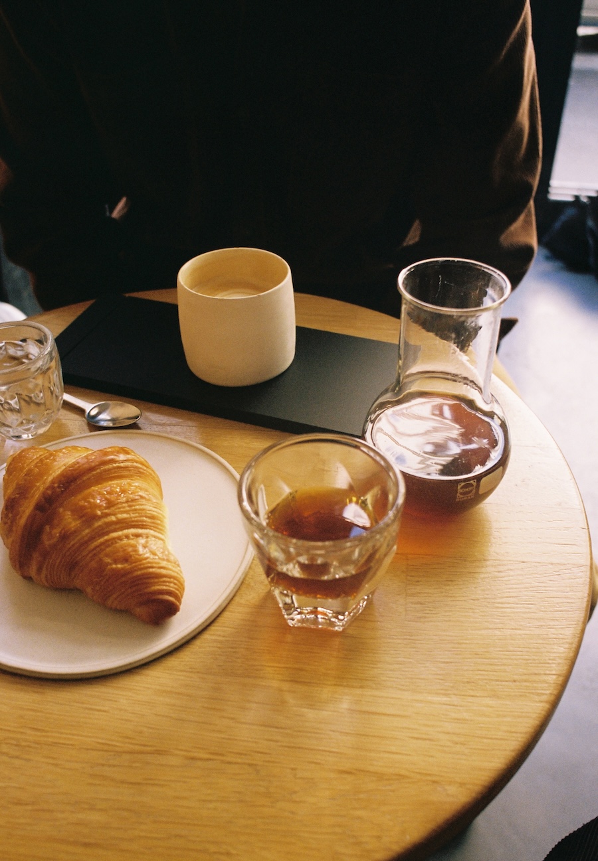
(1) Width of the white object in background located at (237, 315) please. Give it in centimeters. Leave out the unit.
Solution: 7.0
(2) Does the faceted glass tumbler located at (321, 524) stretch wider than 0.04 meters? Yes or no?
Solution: Yes.
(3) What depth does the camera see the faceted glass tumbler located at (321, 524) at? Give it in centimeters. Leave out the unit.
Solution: 50.1
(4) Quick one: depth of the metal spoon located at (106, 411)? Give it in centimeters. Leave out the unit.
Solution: 62.1
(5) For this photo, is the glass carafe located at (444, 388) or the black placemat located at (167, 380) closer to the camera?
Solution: glass carafe
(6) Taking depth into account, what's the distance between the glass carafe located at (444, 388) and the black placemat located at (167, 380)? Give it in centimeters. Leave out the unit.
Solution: 18.2
